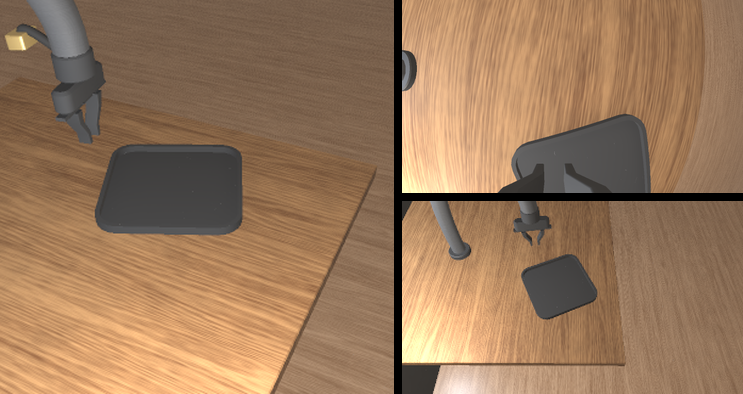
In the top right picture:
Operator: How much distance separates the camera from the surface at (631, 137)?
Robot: Around 0.293 m
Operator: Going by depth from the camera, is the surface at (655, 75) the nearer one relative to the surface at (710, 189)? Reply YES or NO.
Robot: YES
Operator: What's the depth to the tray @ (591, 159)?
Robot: Around 0.289 m
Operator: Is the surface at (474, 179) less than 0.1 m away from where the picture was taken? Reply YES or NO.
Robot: NO
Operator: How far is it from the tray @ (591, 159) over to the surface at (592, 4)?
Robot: Around 0.274 m
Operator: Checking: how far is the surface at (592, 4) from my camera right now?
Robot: Around 0.268 m
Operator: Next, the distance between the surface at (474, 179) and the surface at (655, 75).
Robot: Around 0.409 m
